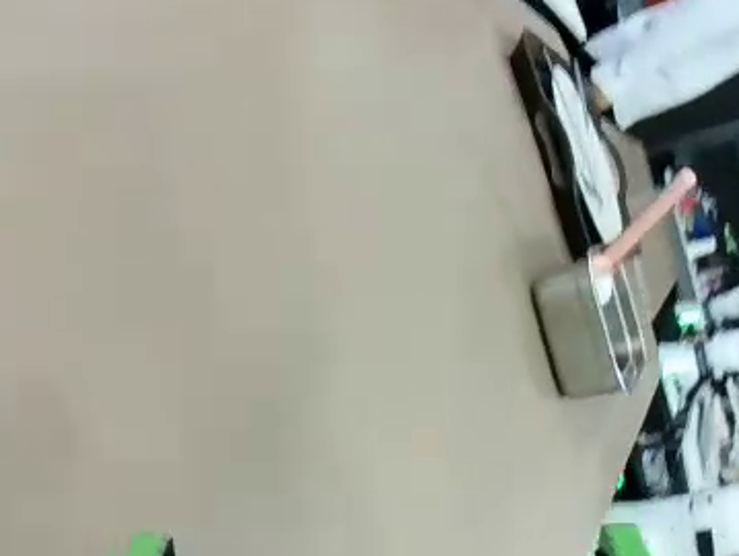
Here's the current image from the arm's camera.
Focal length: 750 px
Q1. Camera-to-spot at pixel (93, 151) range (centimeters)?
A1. about 23.9 centimeters

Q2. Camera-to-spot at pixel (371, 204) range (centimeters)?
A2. about 40.4 centimeters

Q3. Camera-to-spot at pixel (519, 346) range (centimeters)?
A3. about 55.8 centimeters

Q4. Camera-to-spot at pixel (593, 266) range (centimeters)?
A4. about 60.4 centimeters

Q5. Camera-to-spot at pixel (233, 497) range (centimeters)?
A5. about 24.8 centimeters

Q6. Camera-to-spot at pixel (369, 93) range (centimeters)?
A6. about 44.7 centimeters

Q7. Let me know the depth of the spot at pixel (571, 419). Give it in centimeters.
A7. about 62.8 centimeters

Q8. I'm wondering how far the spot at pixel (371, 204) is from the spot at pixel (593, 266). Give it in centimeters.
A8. about 27.4 centimeters

